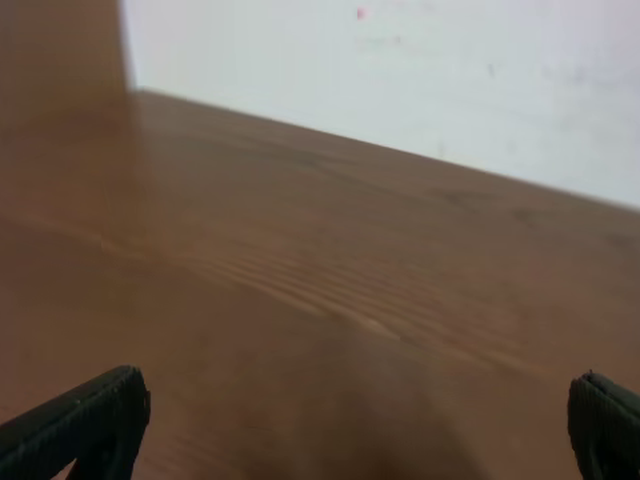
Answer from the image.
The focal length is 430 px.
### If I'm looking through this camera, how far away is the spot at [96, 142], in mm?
557 millimeters

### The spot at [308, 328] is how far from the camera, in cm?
32.9 centimeters

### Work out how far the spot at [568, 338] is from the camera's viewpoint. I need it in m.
0.337 meters

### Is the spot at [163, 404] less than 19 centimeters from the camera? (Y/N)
N

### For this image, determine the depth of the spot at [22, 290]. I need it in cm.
34.1 centimeters

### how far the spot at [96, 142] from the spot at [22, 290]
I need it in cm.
27.3 centimeters

